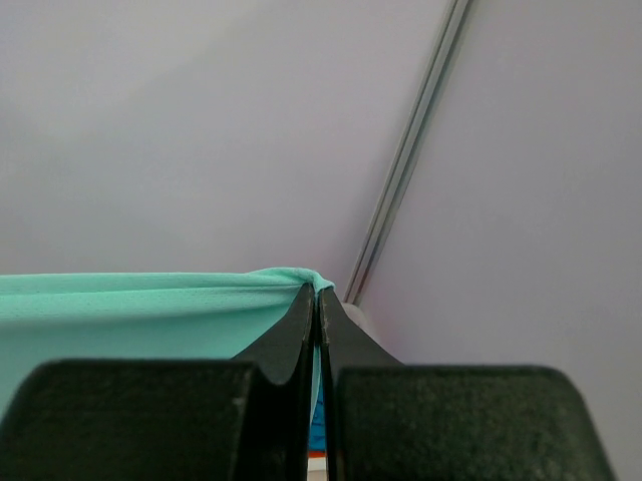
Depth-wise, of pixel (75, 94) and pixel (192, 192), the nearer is pixel (75, 94).
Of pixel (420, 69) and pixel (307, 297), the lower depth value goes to pixel (307, 297).
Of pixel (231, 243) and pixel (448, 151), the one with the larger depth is pixel (231, 243).
